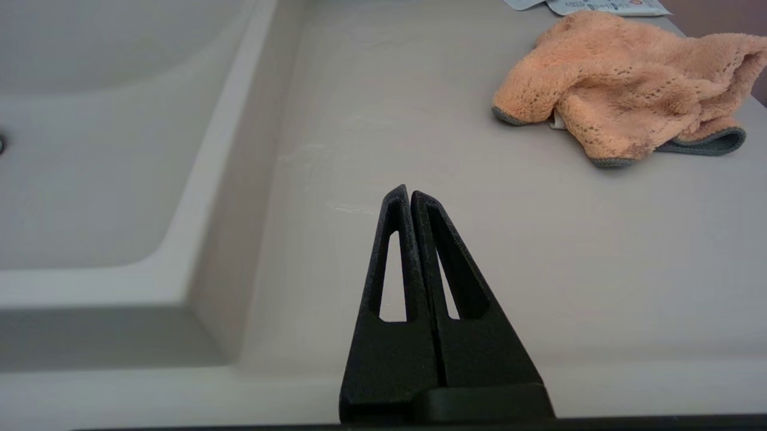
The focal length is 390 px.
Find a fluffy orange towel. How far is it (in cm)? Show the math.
Position in the image: (645, 88)
Edges: (507, 75), (735, 110)
Size in pixels = sqrt((735 - 507)^2 + (110 - 75)^2) = 231 px
Physical size: about 15.1 cm
Depth = focal length * physical size / size in pixels = 390 * 15.1 / 231 = 25.5 cm
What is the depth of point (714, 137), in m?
0.257
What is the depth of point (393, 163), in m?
0.250
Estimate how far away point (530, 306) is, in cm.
19.5
